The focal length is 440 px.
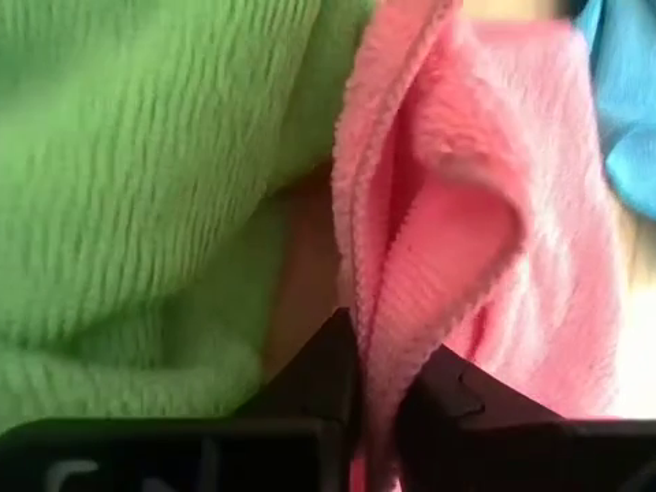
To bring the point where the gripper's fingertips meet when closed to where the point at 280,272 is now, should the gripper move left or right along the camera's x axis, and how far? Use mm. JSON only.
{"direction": "left", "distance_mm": 23}

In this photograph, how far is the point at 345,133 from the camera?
0.090 meters

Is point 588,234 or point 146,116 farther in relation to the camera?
point 588,234

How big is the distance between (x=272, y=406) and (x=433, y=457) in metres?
0.028

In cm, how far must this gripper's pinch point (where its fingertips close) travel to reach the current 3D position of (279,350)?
2.5

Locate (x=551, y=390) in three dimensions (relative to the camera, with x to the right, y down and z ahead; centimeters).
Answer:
(7.7, 5.0, 15.2)

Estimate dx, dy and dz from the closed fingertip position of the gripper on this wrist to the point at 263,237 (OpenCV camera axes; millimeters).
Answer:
(-27, -21, 3)

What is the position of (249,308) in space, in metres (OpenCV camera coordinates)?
(-0.019, 0.015, 0.108)

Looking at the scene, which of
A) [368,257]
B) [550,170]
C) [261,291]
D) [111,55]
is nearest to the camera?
[111,55]

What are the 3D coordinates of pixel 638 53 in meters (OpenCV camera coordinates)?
(0.152, -0.094, 0.215)

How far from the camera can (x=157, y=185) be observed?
0.224 feet

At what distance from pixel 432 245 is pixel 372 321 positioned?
1.8cm

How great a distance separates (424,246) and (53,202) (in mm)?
61

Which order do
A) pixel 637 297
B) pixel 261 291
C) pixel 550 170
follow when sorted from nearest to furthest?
pixel 261 291
pixel 550 170
pixel 637 297

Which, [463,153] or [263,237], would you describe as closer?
[463,153]

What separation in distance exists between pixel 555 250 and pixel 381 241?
10.3cm

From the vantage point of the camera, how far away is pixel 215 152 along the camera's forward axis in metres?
0.074

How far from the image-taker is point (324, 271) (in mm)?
124

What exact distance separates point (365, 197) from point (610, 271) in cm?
13.4

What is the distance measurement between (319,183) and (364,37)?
0.041m

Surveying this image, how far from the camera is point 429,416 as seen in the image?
6.9 cm

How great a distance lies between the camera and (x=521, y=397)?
0.065 meters

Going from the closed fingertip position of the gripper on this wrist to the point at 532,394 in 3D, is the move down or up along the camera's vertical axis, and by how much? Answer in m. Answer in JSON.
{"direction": "down", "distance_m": 0.031}

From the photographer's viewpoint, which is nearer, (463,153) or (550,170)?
(463,153)

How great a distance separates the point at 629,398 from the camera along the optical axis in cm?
21.1

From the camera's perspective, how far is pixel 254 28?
0.075 meters

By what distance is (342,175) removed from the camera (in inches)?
3.48
